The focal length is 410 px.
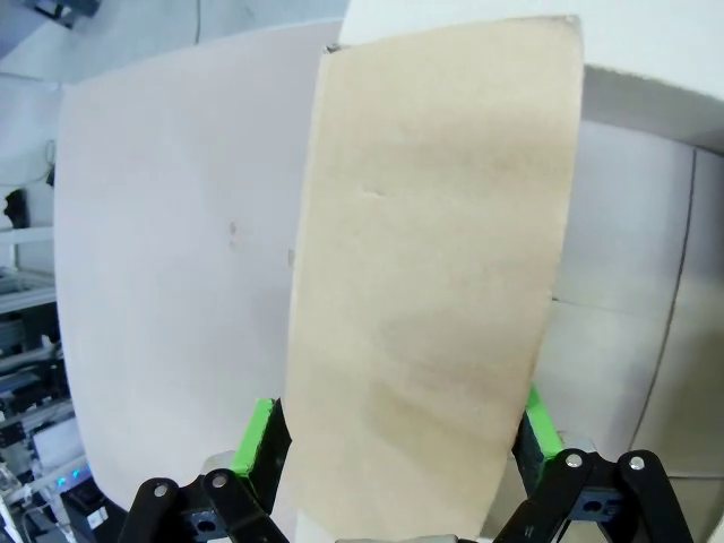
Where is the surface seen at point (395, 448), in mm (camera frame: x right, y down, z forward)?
(14, 71, 160)

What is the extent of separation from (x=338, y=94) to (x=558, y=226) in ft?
0.367

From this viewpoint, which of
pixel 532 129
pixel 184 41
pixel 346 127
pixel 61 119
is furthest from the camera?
pixel 184 41

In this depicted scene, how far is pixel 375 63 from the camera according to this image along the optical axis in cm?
15.6

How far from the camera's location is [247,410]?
0.350m

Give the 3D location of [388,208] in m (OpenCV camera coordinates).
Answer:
(0.010, -0.026, 0.156)

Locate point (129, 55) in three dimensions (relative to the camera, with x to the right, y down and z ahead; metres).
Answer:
(-1.013, -0.964, 1.402)

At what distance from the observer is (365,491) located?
0.172m

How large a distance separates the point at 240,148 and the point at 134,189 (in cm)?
13.9

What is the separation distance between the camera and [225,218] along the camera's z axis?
328 millimetres

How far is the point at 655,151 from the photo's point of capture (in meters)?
0.214

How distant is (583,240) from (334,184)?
17.0cm

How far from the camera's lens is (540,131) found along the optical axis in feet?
0.369

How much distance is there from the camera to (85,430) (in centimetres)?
46.5

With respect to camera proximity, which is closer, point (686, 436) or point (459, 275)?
point (459, 275)

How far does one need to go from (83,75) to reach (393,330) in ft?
7.275

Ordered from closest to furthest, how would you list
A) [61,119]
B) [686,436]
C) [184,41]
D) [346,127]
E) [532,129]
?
[532,129] → [346,127] → [686,436] → [61,119] → [184,41]

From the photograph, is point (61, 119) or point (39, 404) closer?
point (61, 119)

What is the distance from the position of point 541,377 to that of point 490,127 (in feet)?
0.653

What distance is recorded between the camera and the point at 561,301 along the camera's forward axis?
25.1cm

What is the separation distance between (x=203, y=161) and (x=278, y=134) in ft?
0.258

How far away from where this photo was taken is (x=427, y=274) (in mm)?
146

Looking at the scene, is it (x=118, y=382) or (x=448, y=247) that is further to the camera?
(x=118, y=382)
